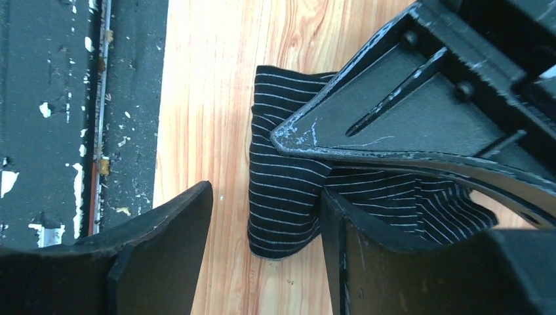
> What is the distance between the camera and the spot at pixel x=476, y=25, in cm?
10.2 centimetres.
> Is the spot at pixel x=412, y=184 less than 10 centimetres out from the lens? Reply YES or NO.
NO.
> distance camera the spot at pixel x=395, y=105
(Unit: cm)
11.9 centimetres.
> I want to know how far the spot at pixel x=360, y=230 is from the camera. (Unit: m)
0.082 metres.
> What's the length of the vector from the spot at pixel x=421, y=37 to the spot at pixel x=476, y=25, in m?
0.018 metres.
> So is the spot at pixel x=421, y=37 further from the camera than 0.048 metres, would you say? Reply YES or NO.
YES.
